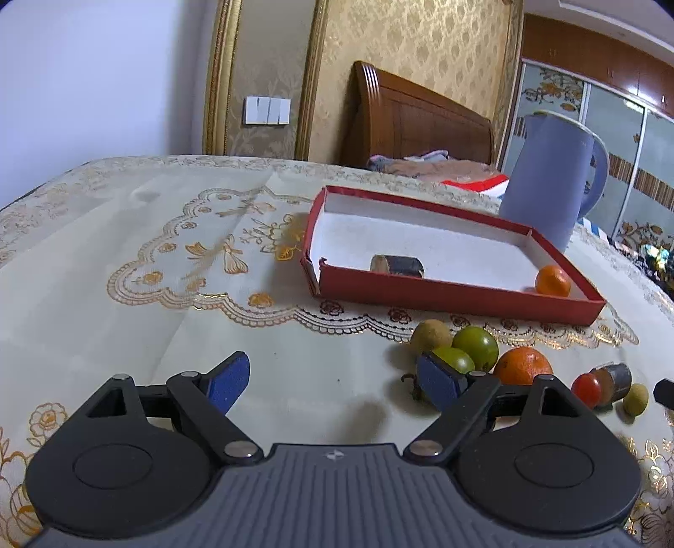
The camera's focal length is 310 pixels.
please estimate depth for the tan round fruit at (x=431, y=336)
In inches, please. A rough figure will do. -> About 7 in
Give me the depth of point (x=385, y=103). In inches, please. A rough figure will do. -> About 47 in
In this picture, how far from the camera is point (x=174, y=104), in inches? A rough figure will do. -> About 29 in
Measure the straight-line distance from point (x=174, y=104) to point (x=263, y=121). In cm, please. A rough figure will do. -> About 30 cm
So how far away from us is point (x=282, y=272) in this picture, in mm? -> About 267 mm
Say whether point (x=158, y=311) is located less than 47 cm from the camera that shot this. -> Yes
